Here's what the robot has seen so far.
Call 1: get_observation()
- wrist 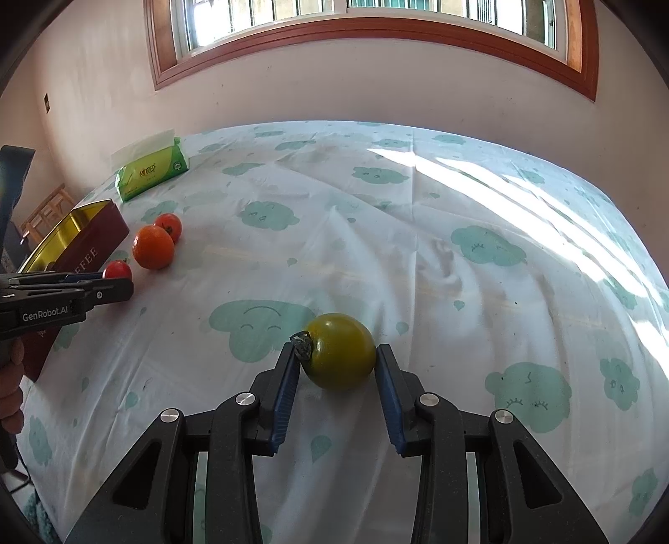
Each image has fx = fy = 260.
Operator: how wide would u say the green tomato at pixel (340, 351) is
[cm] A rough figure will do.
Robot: 3 cm
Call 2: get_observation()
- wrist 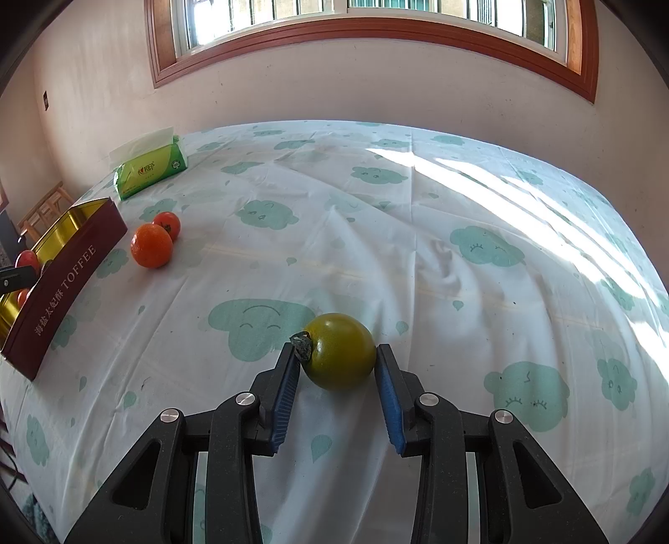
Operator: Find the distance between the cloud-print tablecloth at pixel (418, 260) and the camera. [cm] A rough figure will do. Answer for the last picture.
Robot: 18 cm
